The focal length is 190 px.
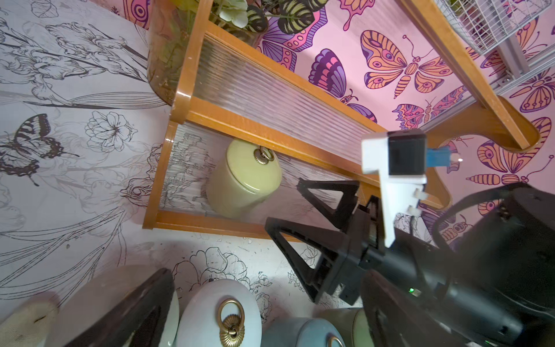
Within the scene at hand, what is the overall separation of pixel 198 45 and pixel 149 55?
0.21 metres

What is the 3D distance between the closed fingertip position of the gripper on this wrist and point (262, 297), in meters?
0.21

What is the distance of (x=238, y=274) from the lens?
0.27m

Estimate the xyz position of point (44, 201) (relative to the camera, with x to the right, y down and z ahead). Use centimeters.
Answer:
(-23.0, 3.1, 19.9)

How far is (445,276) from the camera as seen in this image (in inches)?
6.34

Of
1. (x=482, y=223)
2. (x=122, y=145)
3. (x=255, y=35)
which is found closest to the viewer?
(x=482, y=223)

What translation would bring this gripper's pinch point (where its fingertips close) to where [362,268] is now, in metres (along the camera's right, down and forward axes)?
(0.078, 0.025, 0.064)

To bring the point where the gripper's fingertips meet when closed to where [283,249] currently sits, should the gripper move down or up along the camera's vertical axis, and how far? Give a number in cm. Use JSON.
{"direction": "down", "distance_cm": 2.3}

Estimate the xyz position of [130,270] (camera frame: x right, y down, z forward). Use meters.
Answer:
(-0.106, 0.072, 0.149)

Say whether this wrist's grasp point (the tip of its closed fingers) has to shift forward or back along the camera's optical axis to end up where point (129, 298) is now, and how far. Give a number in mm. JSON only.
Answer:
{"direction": "back", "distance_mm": 23}

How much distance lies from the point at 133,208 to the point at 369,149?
268 mm

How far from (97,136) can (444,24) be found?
382mm

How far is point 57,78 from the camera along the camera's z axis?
26.1 cm

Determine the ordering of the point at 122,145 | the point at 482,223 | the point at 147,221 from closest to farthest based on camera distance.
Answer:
1. the point at 482,223
2. the point at 147,221
3. the point at 122,145

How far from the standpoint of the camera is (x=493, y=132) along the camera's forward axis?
1.094 ft

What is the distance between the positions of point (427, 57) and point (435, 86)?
5.14 inches

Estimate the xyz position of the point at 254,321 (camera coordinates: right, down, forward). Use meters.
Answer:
(-0.012, 0.128, 0.175)

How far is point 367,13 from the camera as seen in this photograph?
1.465ft

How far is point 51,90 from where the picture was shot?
0.821ft

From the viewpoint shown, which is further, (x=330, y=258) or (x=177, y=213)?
(x=177, y=213)

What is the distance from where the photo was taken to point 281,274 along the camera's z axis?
301mm

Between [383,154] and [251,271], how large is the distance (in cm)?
22.5

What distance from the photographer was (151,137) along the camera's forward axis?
294 millimetres

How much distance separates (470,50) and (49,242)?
0.93 meters

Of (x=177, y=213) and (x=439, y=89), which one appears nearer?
(x=177, y=213)

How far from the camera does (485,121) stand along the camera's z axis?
0.34m
